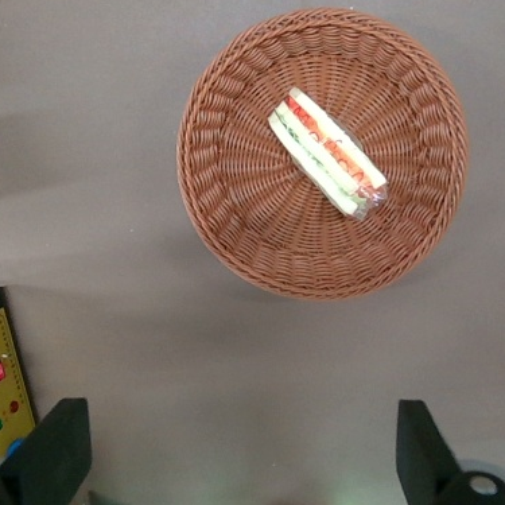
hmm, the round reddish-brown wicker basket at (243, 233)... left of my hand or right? Left.
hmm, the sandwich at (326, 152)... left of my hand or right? Right.
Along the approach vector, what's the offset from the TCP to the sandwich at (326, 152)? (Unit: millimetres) Approximately 338 mm.
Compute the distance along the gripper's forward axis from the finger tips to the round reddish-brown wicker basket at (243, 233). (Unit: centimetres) Approximately 42 cm.
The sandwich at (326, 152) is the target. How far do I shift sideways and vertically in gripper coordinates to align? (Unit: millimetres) 51 mm right and 78 mm up.
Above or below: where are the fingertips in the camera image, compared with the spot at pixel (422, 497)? Above.
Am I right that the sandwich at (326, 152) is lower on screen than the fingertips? No.
